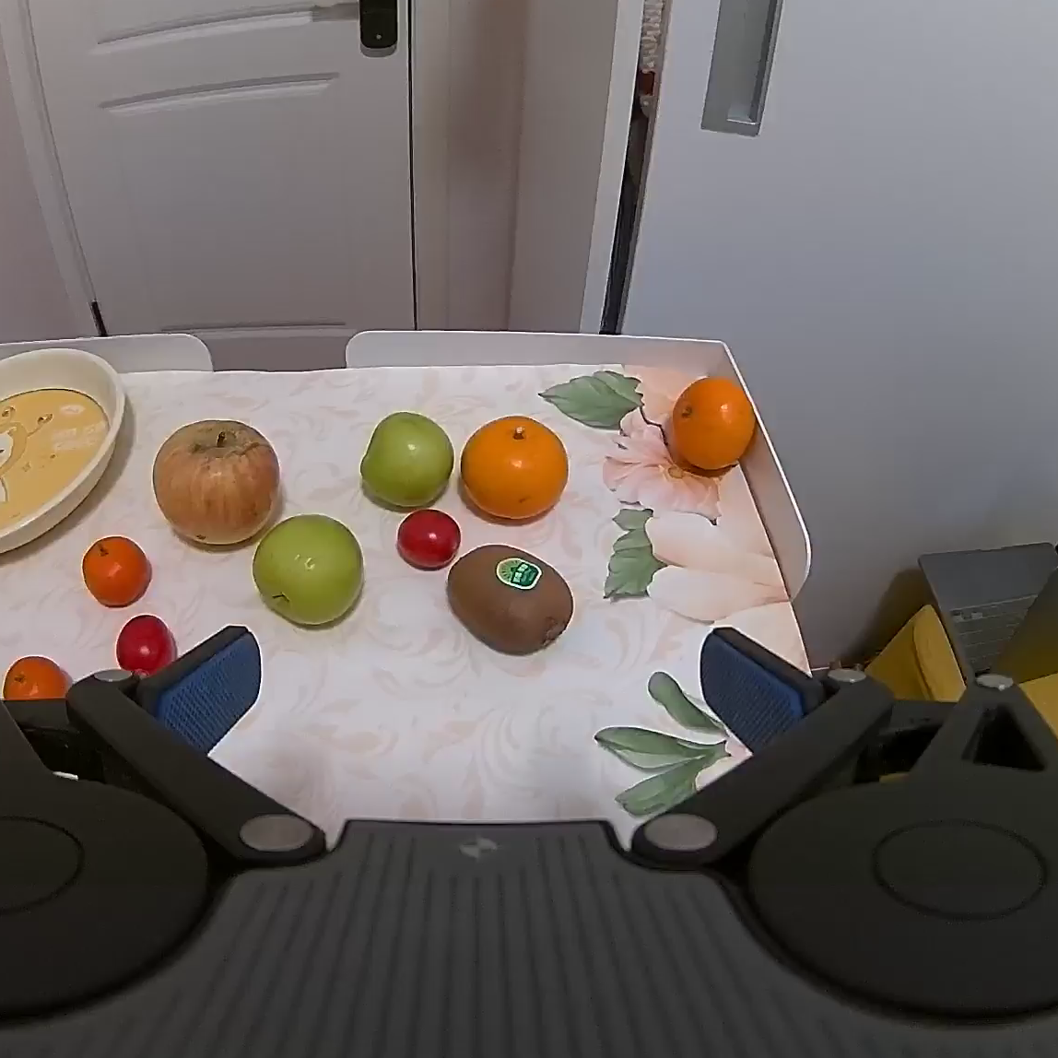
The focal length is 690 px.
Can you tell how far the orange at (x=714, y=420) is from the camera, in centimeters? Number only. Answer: 40
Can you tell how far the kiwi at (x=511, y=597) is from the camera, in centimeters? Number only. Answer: 32
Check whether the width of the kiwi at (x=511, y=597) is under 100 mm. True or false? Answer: true
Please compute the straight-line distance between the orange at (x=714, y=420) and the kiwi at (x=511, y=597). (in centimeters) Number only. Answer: 18
